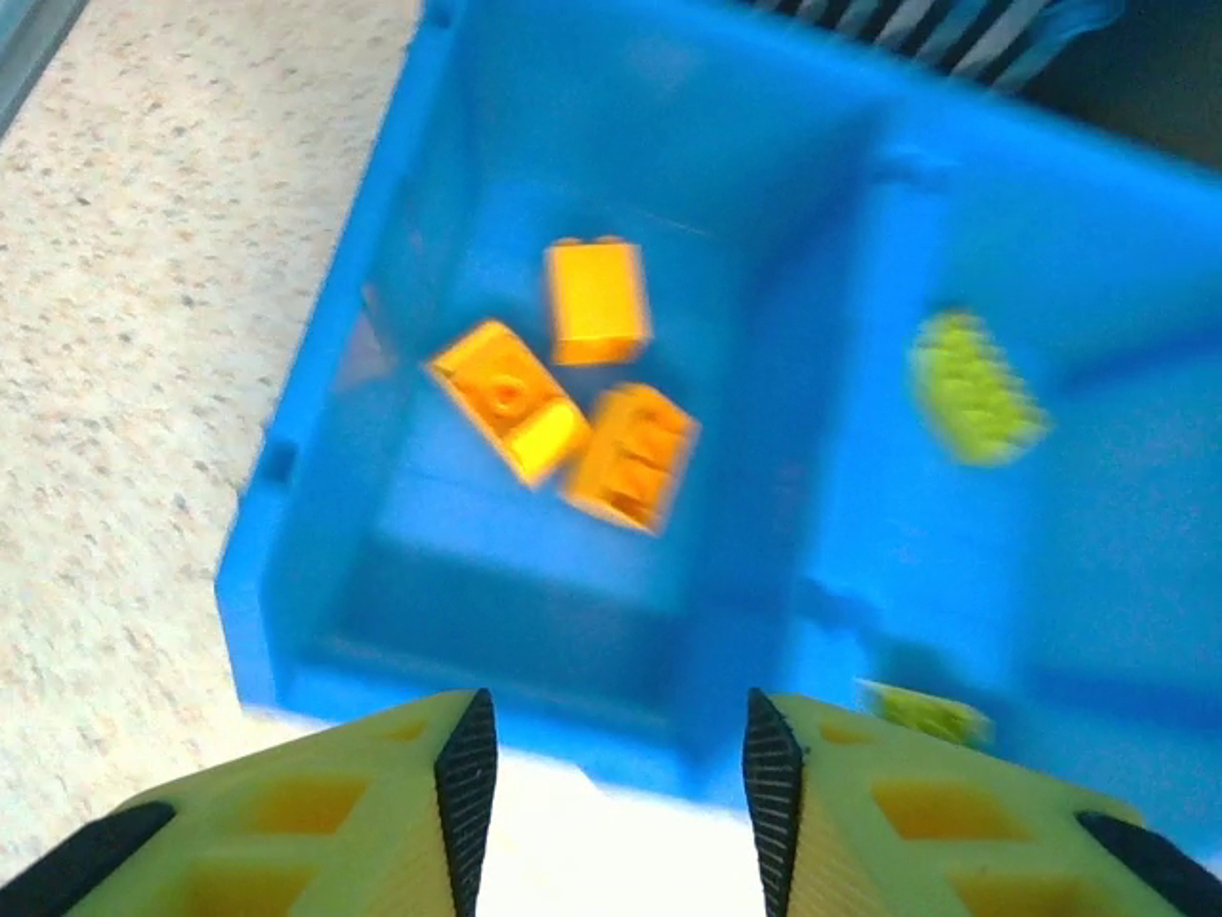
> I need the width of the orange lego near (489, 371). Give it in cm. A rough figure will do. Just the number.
3
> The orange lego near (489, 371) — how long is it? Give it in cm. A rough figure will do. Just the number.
6
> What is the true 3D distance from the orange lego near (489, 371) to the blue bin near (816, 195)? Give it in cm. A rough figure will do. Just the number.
14
